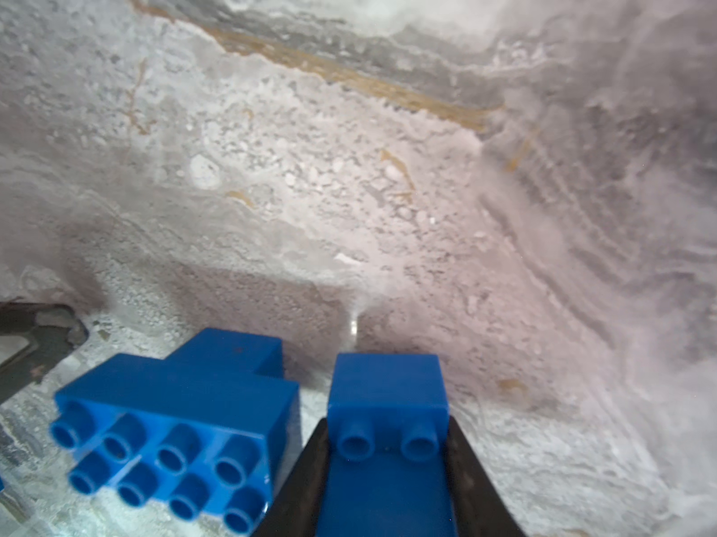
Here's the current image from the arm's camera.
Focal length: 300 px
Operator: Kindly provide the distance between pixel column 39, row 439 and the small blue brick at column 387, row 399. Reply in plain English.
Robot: The real-world distance between pixel column 39, row 439 and the small blue brick at column 387, row 399 is approximately 201 mm.
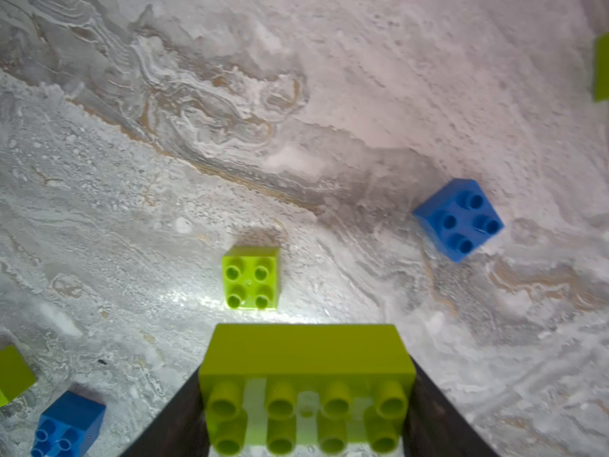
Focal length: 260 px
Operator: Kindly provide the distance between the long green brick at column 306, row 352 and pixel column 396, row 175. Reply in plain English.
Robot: The real-world distance between the long green brick at column 306, row 352 and pixel column 396, row 175 is approximately 115 mm.
